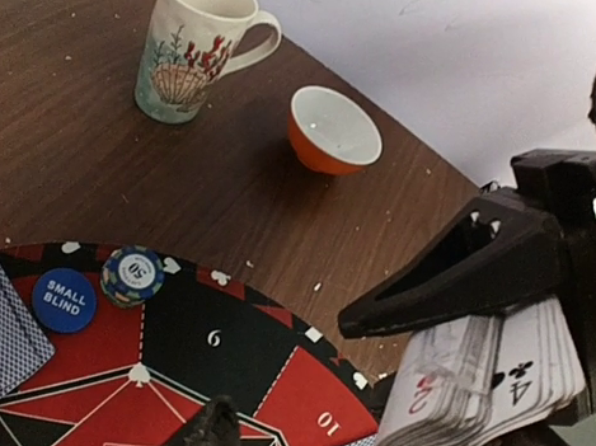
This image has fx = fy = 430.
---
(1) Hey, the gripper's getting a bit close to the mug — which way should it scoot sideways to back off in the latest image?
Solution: Right.
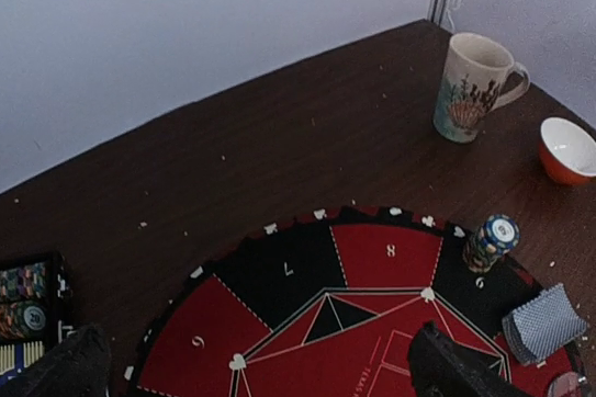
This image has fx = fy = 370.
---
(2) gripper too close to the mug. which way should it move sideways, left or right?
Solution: Left.
